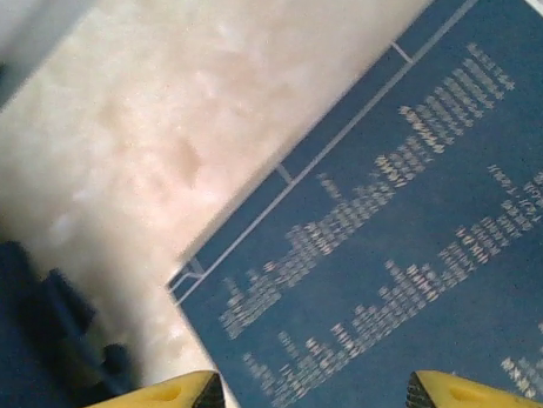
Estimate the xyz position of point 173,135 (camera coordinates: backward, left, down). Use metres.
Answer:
(-0.183, 0.037, -0.026)

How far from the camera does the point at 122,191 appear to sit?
0.20 meters

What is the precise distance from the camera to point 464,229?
115 millimetres

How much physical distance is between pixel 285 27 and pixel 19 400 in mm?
156

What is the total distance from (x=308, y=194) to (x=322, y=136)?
18 mm

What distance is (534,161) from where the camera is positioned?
106mm

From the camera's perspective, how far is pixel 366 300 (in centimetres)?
13.1

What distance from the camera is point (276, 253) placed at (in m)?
0.15

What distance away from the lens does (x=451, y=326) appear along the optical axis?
11.7 cm

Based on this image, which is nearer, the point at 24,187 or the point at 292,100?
the point at 292,100

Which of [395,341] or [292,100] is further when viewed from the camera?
[292,100]

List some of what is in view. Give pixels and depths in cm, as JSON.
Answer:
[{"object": "book", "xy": [466, 226], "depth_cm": 11.5}]

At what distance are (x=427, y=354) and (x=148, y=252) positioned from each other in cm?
11.9

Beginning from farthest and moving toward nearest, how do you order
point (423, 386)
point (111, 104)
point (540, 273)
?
point (111, 104) → point (540, 273) → point (423, 386)

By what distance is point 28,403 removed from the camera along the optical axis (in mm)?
166

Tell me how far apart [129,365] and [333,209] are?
12.3 centimetres

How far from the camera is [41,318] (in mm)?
194

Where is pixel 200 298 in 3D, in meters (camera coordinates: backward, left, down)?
(-0.166, 0.025, 0.034)
